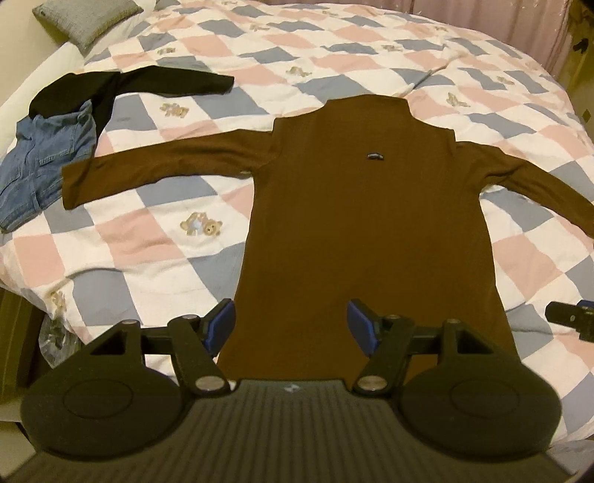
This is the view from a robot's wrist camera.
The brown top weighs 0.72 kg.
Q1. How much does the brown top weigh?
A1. 0.72 kg

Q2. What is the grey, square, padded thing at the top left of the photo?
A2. A cushion

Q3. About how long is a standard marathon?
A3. A marathon is about 42.2 kilometres long.

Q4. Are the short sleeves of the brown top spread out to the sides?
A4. They're spread out, but the sleeves are long.

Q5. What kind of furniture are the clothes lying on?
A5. A bed

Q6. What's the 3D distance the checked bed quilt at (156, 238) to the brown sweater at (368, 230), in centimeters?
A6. 36.0 centimetres

